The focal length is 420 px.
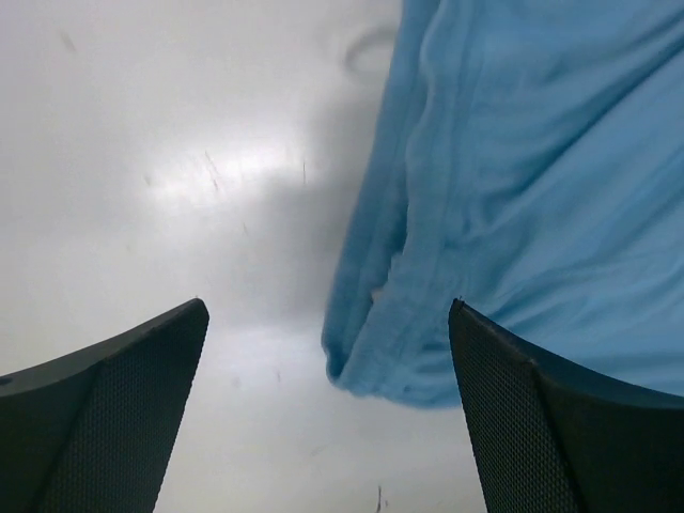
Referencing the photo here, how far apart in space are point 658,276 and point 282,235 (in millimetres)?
238

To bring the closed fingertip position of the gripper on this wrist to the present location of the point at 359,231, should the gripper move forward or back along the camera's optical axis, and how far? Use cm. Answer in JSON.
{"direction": "forward", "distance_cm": 10.3}

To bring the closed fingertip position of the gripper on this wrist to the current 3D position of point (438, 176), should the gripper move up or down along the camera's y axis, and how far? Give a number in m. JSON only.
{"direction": "up", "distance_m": 0.064}

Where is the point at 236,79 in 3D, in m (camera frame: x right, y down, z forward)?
(-0.058, -0.099, 0.229)

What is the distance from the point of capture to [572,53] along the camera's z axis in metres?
0.228

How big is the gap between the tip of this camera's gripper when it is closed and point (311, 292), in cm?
11.3

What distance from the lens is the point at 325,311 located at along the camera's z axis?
10.45 inches

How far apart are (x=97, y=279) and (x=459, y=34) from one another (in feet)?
0.833

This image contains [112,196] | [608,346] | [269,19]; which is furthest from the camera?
[608,346]

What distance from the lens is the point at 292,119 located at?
0.235 m

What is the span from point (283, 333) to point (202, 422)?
8.7 cm

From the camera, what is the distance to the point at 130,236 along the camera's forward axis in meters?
0.250

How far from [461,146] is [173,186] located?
16.7 cm

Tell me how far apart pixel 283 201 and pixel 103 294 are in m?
0.128

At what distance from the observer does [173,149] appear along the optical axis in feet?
0.780

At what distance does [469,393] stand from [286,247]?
0.157 metres

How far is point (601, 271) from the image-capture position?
0.261 metres

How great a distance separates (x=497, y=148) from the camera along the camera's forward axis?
241 millimetres

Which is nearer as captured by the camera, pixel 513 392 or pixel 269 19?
pixel 513 392

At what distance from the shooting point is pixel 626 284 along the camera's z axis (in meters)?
0.263

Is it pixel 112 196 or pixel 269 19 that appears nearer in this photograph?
pixel 269 19

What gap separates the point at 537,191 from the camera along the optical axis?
24.7cm

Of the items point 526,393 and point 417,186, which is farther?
point 417,186

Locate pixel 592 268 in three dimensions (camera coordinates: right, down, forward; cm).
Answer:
(15.7, 0.5, 26.0)

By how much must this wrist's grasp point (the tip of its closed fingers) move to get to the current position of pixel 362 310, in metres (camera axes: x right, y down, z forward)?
(0.018, 0.013, 0.100)

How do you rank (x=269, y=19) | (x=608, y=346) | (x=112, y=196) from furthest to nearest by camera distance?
(x=608, y=346) → (x=112, y=196) → (x=269, y=19)

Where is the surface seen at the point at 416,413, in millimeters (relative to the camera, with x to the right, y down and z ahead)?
(51, 104, 286)
